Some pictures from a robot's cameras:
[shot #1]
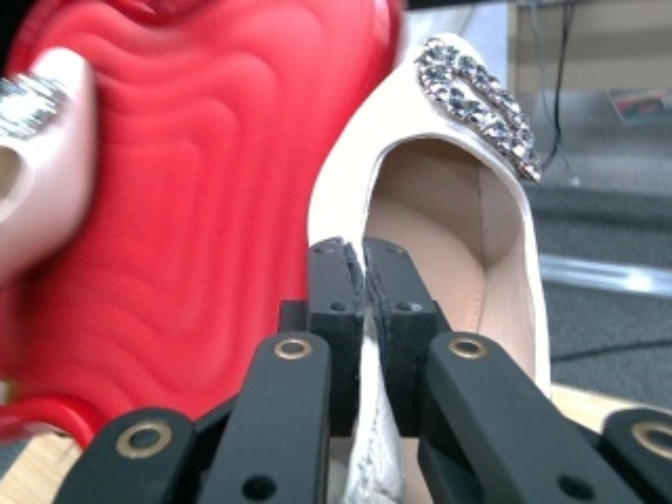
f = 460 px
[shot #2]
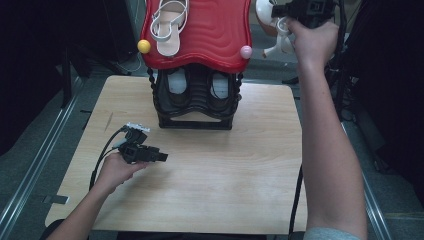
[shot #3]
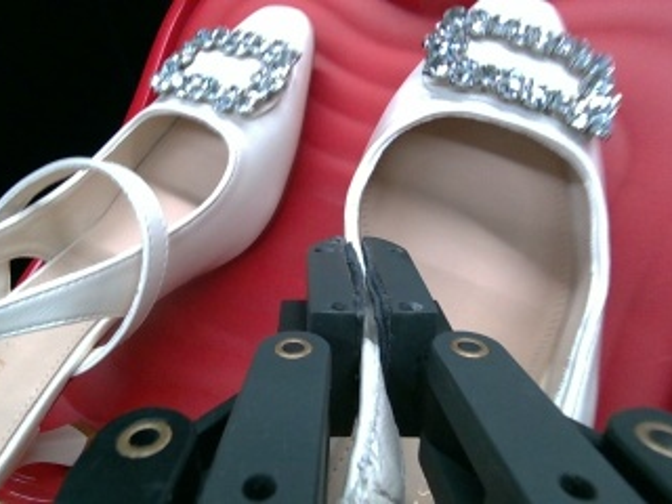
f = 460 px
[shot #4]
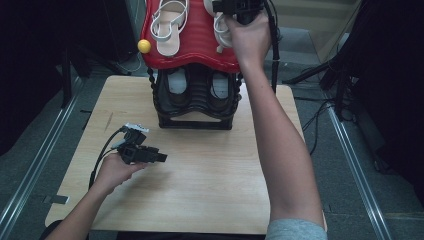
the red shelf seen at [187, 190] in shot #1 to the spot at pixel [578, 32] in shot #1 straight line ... 133.7 centimeters
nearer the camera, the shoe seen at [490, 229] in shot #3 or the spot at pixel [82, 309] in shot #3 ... The spot at pixel [82, 309] in shot #3
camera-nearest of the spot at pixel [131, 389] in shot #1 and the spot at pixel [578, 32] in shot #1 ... The spot at pixel [131, 389] in shot #1
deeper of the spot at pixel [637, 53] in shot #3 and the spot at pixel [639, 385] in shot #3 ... The spot at pixel [637, 53] in shot #3
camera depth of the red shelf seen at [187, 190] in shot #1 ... 23.9 centimeters
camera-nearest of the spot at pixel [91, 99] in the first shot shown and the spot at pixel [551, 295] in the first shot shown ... The spot at pixel [91, 99] in the first shot shown
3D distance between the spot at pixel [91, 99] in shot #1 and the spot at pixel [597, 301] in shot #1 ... 132.7 centimeters
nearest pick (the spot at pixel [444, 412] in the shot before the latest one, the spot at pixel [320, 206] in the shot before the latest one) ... The spot at pixel [444, 412] in the shot before the latest one
